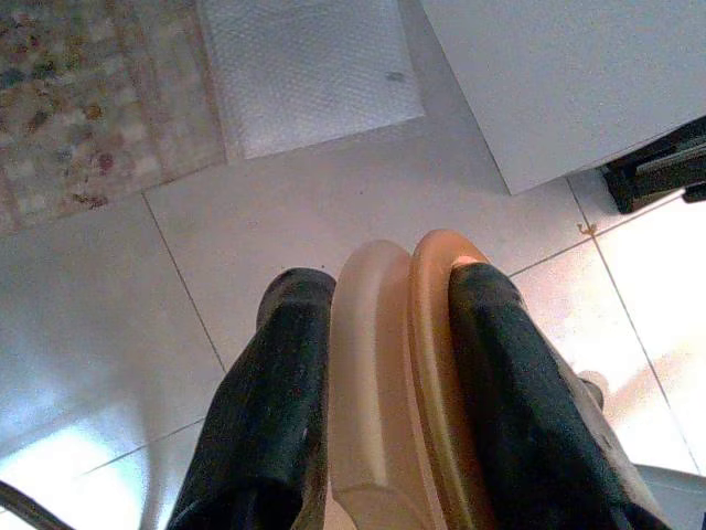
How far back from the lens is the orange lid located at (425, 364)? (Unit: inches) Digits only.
2.8
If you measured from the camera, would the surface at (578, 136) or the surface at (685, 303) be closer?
surface at (578, 136)
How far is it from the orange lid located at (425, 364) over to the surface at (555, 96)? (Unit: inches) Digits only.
18.7
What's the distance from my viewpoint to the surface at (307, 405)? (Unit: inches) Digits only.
2.4
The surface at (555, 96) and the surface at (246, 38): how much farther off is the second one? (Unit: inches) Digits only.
7.6
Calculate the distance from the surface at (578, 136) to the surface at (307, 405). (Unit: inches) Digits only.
19.1
